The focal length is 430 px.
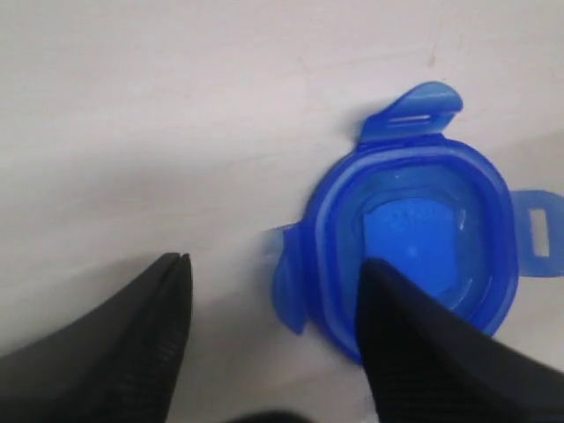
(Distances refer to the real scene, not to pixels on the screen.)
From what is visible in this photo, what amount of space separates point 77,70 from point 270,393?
0.388 ft

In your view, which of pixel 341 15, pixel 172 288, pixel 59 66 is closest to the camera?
pixel 172 288

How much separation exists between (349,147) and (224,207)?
0.158ft

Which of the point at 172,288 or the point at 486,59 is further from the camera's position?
the point at 486,59

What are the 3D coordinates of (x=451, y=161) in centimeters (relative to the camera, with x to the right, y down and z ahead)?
(6.2, -1.1, 15.8)

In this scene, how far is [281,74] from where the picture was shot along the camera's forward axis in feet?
0.48

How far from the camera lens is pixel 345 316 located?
0.487 ft

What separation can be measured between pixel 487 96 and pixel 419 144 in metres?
0.04

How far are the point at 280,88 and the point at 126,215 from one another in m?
0.07

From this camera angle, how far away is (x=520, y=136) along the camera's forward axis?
0.17 metres

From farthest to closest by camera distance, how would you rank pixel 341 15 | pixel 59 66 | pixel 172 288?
pixel 341 15 → pixel 59 66 → pixel 172 288

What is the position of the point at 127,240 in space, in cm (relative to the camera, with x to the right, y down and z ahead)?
(-4.7, 1.5, 13.3)

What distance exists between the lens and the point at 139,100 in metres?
0.13

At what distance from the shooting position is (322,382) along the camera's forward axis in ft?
0.49

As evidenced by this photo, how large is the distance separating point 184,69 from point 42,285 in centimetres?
7.7

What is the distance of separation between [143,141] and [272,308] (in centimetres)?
6.9

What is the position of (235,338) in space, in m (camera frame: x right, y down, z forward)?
(-0.014, 0.048, 0.141)

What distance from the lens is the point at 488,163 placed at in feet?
0.53

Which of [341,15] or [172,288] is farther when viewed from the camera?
[341,15]

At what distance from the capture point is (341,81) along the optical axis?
0.499 ft

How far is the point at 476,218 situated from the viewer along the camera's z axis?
0.533 ft

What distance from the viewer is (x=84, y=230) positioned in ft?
0.42

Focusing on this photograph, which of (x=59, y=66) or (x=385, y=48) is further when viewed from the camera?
(x=385, y=48)
